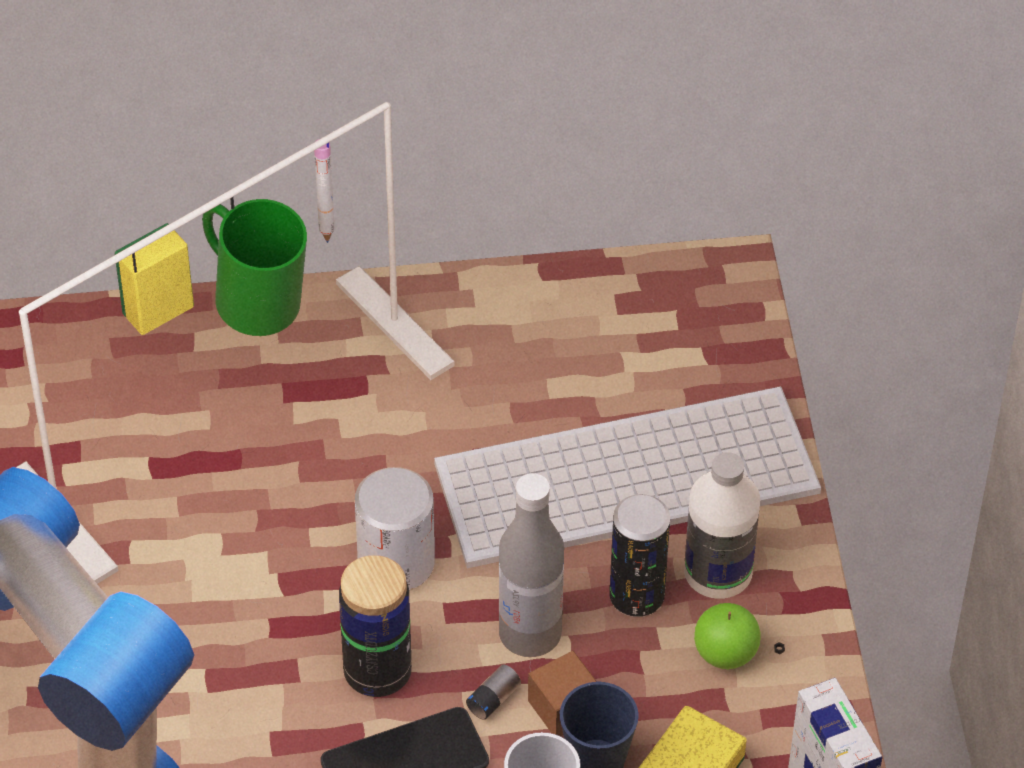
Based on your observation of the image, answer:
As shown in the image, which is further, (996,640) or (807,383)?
(807,383)

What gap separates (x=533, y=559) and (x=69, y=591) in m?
0.49

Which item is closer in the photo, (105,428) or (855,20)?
(105,428)

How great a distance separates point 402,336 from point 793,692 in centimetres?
56.3

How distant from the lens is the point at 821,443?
4486mm

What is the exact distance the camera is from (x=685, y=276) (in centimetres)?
349.5

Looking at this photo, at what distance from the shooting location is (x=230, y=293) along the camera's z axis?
315.3 cm

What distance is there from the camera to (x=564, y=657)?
3.14m

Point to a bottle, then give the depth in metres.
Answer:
[531, 573], 3.094 metres

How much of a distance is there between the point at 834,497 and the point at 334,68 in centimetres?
102.5

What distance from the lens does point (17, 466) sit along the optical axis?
3325 mm

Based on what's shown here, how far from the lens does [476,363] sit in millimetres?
3422

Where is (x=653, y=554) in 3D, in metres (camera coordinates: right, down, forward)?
(0.132, 0.159, 3.150)

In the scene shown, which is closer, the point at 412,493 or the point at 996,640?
the point at 412,493

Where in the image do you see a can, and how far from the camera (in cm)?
(639,555), 314.7 cm

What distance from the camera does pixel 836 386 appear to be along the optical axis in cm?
454.5

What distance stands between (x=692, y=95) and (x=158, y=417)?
1.68 meters

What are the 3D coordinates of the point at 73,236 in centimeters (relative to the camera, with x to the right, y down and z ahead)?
(-60.9, -20.5, 470.1)

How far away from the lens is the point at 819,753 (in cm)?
299.1
